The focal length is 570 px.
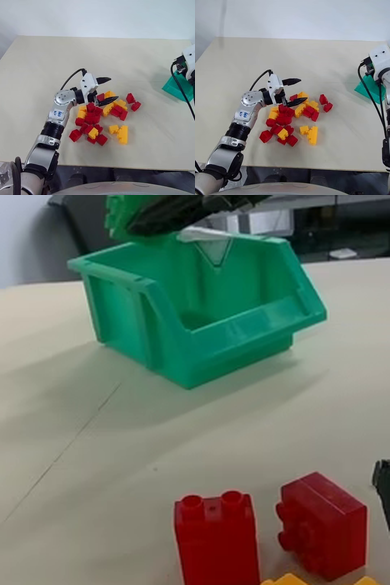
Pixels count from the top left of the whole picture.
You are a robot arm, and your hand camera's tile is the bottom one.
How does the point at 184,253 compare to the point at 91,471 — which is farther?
the point at 184,253

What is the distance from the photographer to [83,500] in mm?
321

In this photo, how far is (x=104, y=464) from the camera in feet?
1.163

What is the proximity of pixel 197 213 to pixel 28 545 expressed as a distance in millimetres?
218

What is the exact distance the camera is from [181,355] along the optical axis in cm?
41.4

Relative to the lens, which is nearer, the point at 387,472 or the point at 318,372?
the point at 387,472

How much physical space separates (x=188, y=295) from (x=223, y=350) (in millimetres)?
136

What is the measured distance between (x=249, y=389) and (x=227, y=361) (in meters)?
0.031

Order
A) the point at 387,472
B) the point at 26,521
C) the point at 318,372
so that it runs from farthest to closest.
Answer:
the point at 318,372 → the point at 26,521 → the point at 387,472

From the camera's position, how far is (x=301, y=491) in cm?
24.7

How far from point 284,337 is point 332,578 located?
10.10 inches

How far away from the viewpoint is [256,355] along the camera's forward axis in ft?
1.518

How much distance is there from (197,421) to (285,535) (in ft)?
0.492

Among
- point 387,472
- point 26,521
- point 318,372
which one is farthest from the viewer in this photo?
point 318,372

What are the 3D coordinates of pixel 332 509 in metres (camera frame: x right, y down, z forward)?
(0.056, 0.049, 0.234)

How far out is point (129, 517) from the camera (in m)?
0.301

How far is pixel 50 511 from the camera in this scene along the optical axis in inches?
12.33

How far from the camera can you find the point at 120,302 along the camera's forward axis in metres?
0.471

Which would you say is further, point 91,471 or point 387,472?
point 91,471

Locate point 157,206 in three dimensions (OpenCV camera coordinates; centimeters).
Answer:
(-2.4, -11.3, 36.2)

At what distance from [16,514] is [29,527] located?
0.017 metres

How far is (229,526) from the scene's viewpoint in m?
0.234

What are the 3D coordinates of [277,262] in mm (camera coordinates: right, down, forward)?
(65, -101, 474)
